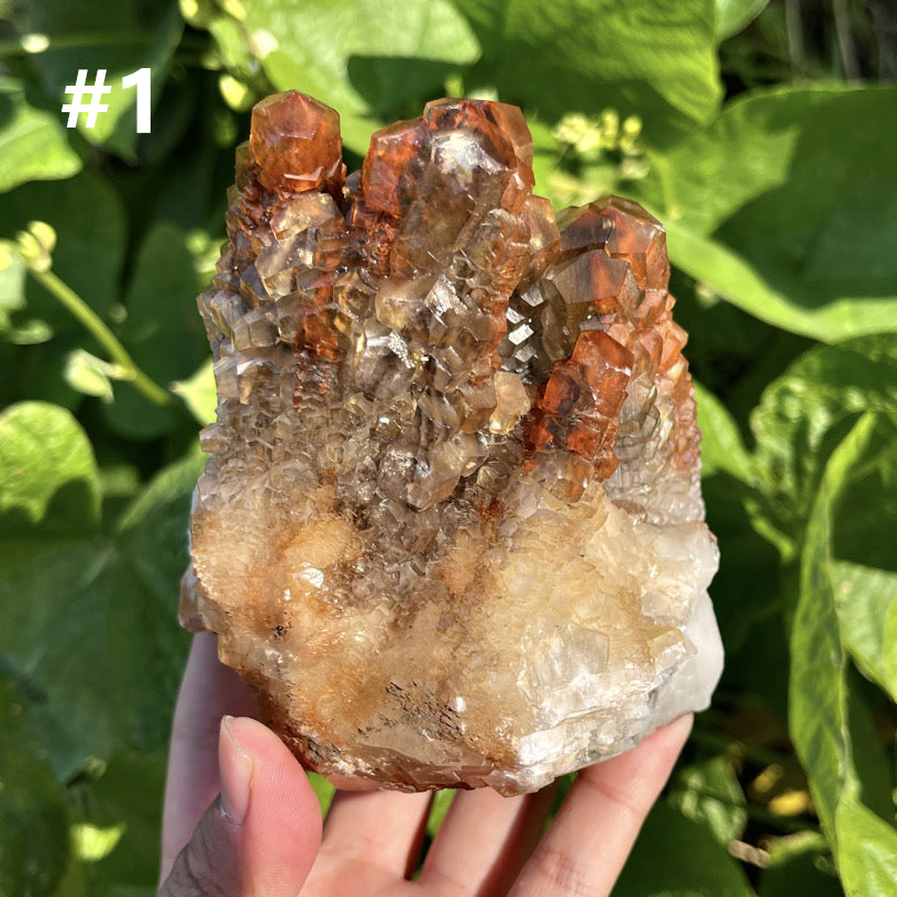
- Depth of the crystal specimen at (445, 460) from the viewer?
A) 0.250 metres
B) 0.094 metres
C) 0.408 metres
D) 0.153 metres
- A) 0.250 metres
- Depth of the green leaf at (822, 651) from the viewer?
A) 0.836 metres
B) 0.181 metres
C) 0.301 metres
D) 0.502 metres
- C) 0.301 metres
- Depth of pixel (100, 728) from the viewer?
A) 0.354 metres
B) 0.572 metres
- A) 0.354 metres
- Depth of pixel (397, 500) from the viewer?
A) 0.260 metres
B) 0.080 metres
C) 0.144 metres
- A) 0.260 metres
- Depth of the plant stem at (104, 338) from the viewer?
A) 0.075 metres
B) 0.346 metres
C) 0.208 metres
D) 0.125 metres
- B) 0.346 metres
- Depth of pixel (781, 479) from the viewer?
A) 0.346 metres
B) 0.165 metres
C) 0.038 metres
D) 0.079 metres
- A) 0.346 metres
